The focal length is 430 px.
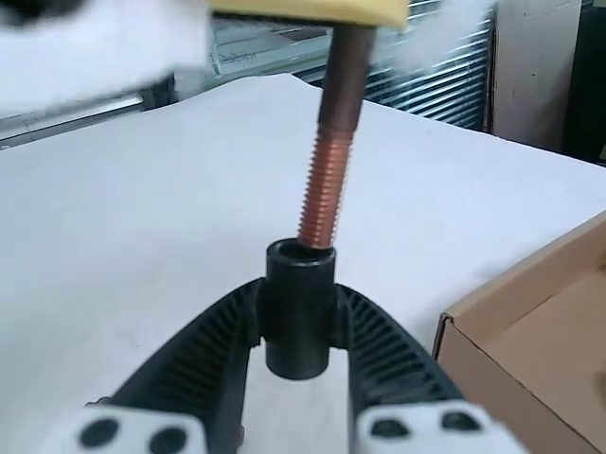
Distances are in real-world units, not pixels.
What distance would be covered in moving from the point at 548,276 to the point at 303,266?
0.189 metres

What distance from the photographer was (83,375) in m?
0.222

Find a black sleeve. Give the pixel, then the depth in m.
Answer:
(300, 317), 0.120 m

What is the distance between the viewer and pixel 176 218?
1.106ft

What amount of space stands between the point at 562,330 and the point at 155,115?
486 millimetres

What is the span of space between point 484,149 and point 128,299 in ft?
1.156

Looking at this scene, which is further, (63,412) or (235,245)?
(235,245)

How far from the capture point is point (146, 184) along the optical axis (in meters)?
0.386

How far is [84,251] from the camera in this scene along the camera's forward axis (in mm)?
306

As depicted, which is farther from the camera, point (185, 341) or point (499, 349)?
point (499, 349)

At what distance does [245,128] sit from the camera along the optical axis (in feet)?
1.610

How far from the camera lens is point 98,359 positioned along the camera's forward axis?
22.9 centimetres

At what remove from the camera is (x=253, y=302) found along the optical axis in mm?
118

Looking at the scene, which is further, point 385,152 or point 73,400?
point 385,152

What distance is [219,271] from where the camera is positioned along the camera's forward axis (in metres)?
0.285

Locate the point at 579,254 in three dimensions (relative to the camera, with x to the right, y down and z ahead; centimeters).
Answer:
(16.0, 1.6, 25.6)

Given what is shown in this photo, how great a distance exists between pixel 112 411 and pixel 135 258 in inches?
9.38

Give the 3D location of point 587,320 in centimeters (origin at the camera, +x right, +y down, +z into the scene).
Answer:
(15.6, 5.2, 24.1)
